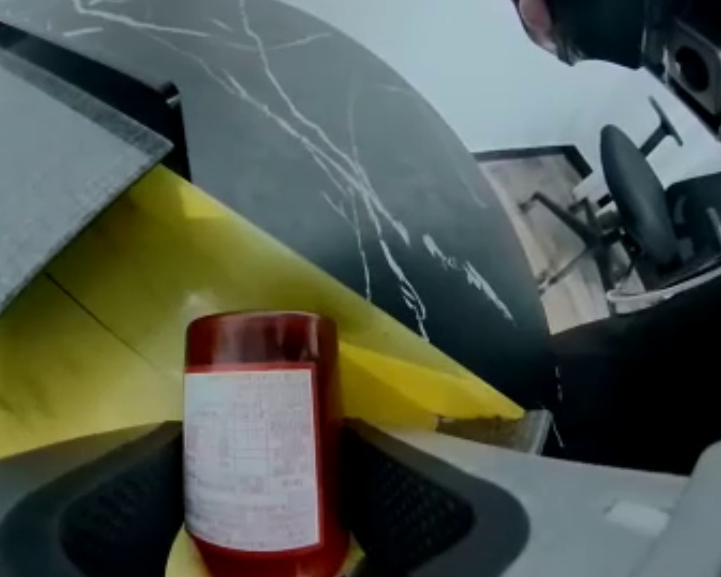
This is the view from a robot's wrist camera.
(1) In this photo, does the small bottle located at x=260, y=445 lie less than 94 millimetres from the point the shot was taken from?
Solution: yes
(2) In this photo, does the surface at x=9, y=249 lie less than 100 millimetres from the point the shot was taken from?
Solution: yes
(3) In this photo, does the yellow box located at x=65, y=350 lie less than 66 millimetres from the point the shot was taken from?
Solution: no
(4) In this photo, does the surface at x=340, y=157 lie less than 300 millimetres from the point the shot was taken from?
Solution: yes
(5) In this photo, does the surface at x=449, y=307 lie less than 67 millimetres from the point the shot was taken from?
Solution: no
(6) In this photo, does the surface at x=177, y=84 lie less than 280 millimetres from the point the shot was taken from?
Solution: yes
